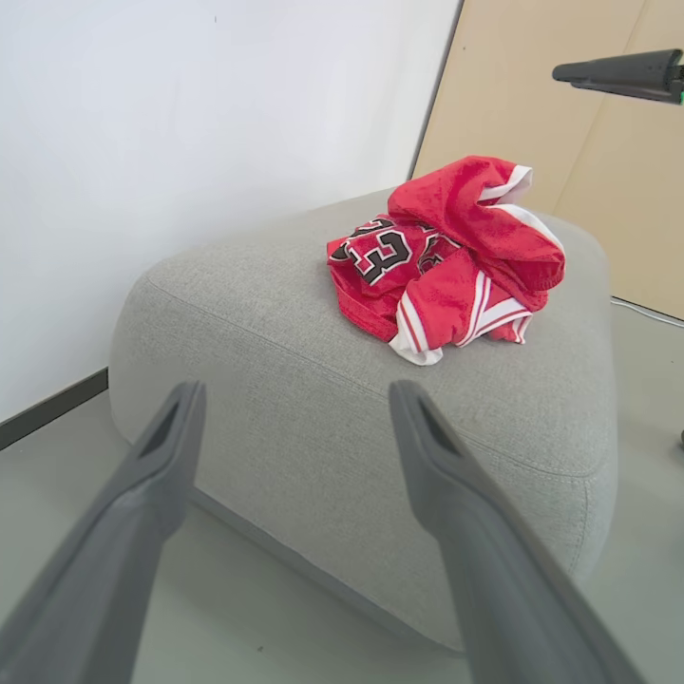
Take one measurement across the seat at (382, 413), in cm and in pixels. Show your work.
True span ≈ 51.7 cm
Edges: (109, 369), (618, 451)
Apparent span = √((618 − 109)² + (451 − 369)²) = 516 px
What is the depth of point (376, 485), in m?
0.394
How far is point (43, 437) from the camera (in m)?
0.681
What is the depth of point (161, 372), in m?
0.488
